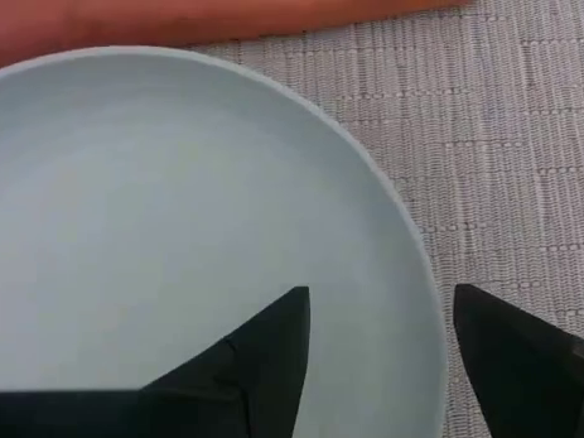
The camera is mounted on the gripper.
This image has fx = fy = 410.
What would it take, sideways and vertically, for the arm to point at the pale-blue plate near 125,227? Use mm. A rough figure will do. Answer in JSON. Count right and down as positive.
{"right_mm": -89, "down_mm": -4}
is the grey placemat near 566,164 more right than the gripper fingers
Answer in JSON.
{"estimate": true}
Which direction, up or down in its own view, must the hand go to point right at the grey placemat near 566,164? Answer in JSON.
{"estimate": "up"}
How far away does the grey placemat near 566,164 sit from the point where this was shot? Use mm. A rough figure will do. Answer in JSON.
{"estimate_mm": 161}
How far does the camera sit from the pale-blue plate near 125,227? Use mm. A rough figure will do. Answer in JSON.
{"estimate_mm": 147}
